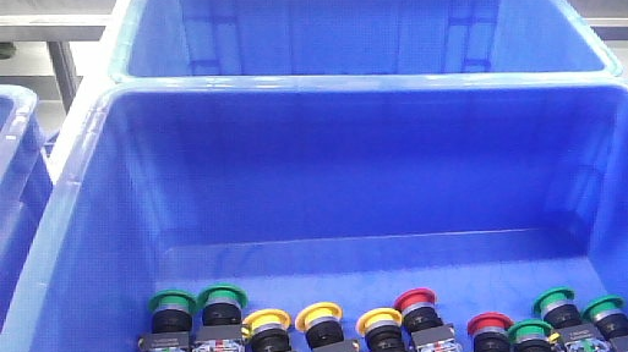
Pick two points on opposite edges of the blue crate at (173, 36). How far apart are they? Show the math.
Actual span ≈ 42.6 cm
Edge pixels: (118, 38), (592, 32)
Span in pixels = √((592 − 118)² + (38 − 32)²) = 474 px
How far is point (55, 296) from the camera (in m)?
0.312
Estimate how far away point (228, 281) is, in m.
0.527
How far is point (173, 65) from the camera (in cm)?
64.9
